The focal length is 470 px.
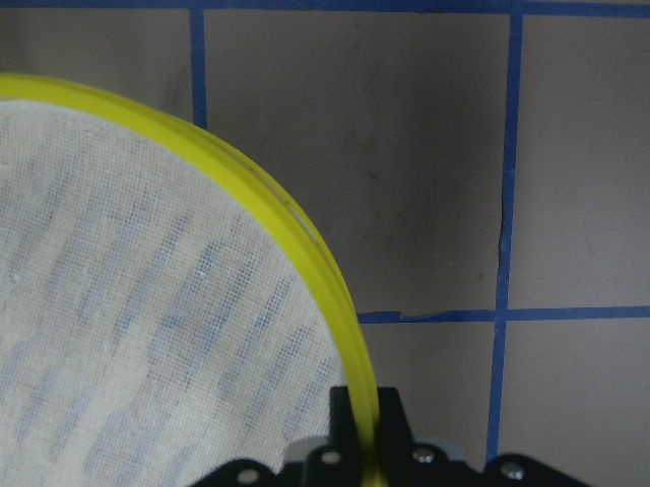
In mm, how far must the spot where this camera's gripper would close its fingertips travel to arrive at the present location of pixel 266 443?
37

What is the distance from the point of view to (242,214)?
157 millimetres

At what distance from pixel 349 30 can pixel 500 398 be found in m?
0.323

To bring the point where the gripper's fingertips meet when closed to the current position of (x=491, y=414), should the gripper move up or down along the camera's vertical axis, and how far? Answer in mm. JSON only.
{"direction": "down", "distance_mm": 90}

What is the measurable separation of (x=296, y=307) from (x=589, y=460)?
393 mm

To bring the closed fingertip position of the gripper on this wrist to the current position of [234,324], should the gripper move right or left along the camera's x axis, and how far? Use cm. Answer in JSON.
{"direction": "left", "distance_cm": 4.5}

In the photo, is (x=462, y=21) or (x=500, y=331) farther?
(x=500, y=331)

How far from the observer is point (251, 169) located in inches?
5.25

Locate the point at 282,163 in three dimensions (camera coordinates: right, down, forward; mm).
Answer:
(-37, -58, 357)

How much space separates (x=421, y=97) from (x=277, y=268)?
24.5 centimetres

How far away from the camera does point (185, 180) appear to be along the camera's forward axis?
0.514ft

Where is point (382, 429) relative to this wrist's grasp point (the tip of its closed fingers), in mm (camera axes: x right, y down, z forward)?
(3, -7, -29)

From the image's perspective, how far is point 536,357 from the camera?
1.304ft

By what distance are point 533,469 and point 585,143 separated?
1.097 feet

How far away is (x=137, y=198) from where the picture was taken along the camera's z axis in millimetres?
161

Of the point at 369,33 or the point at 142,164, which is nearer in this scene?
the point at 142,164

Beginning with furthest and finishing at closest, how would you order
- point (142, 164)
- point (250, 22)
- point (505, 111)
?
point (505, 111), point (250, 22), point (142, 164)

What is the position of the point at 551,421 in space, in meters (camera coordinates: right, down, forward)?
(0.193, 0.158, 0.408)

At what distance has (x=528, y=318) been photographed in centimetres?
39.1

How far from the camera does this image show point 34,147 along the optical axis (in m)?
0.157

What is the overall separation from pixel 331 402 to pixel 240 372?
1.58 inches

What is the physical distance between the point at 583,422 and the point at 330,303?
1.271 ft

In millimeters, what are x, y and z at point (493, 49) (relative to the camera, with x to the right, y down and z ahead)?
(122, -145, 354)

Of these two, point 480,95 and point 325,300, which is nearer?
point 325,300

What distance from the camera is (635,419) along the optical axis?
0.413 m

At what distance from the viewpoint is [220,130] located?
1.150 feet

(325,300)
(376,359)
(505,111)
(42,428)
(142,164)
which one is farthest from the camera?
(376,359)
